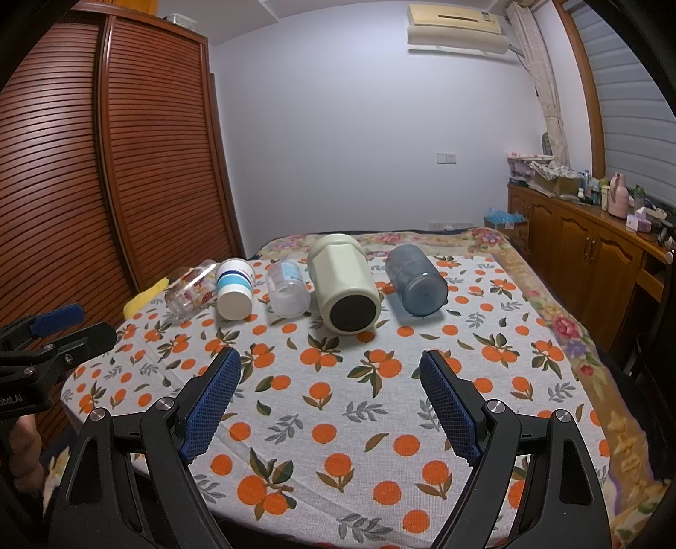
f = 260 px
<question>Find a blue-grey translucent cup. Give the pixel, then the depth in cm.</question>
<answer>(x=416, y=279), 30.6 cm</answer>
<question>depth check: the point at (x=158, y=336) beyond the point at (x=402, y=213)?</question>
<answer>no</answer>
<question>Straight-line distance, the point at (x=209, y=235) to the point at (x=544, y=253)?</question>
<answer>about 205.2 cm</answer>
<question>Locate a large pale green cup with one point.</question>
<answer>(x=344, y=285)</answer>
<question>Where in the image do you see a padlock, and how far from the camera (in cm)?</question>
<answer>This photo doesn't show any padlock.</answer>
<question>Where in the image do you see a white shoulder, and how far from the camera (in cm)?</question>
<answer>I don't see a white shoulder.</answer>
